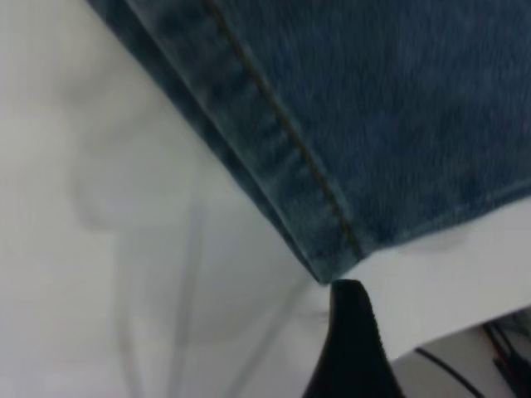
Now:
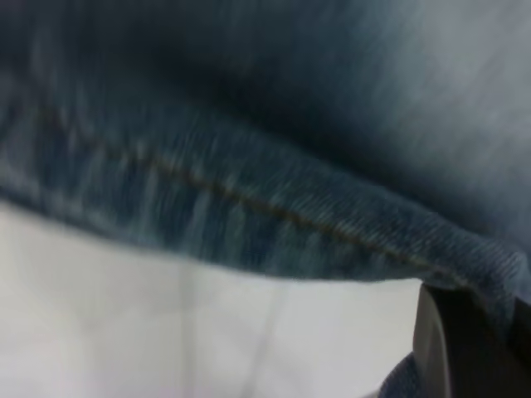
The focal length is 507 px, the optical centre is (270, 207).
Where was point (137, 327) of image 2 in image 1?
[184, 174]
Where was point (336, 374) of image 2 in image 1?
[420, 294]
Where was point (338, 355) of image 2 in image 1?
[426, 266]
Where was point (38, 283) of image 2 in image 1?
[68, 82]
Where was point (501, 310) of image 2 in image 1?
on the gripper
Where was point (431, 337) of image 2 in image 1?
on the gripper
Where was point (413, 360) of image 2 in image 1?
on the gripper
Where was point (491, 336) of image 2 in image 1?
on the gripper
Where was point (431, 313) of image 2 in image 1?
on the gripper
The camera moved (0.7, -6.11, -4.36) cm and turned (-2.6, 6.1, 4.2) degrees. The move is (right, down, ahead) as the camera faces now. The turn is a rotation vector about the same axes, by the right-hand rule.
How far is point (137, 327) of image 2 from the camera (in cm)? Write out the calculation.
Match in image 1: (184, 174)
Lens distortion: small
With the camera's turn undone = (184, 174) rotated by (2.6, -6.1, -4.2) degrees = (124, 158)
Parallax in y = 158 − 327 = -169 px
Pixels from centre = 158 − 207 = -49 px
Depth = (focal length × move down − pixels from centre × move ahead) / parallax = (507 × (-6.11) − (-49) × (-4.36)) / (-169) = (-3097.77 − 213.64) / (-169) = -3311.41 / (-169) = 19.6 cm
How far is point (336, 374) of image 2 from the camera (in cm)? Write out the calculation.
Match in image 1: (420, 294)
Lens distortion: small
With the camera's turn undone = (420, 294) rotated by (2.6, -6.1, -4.2) degrees = (367, 260)
Parallax in y = 260 − 374 = -114 px
Pixels from centre = 260 − 207 = 53 px
Depth = (focal length × move down − pixels from centre × move ahead) / parallax = (507 × (-6.11) − 53 × (-4.36)) / (-114) = (-3097.77 − (-231.08)) / (-114) = -2866.69 / (-114) = 25.1 cm
